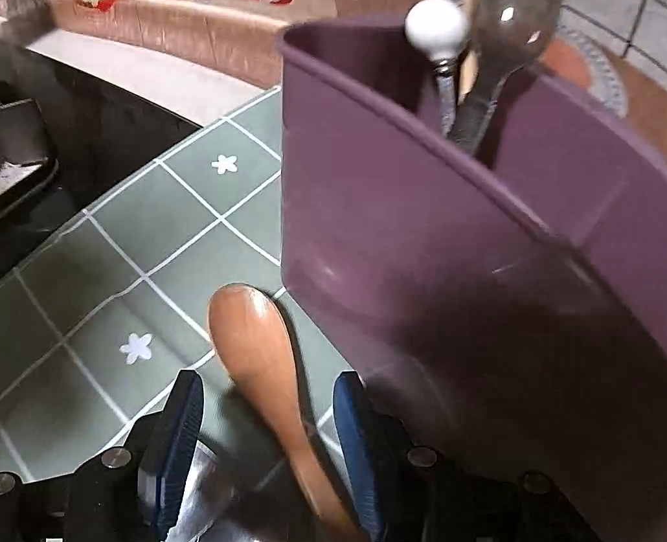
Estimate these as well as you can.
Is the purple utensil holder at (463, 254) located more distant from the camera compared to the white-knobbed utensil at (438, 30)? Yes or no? no
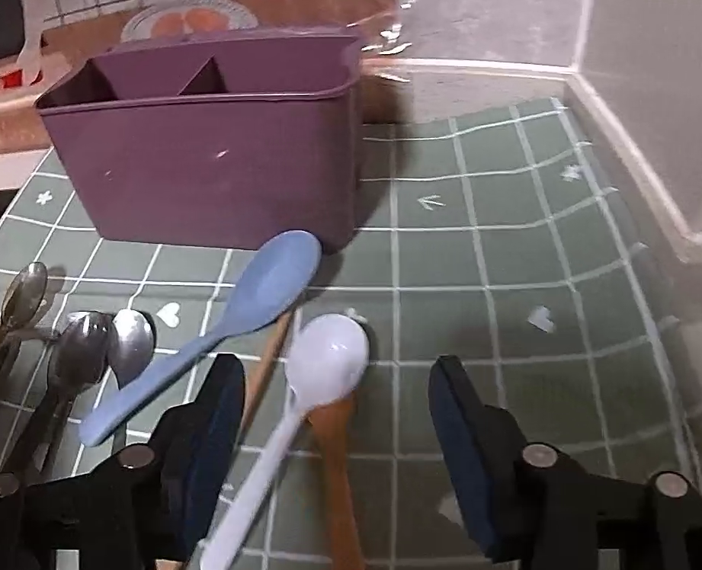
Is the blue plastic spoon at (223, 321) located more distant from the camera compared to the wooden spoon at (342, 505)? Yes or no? yes
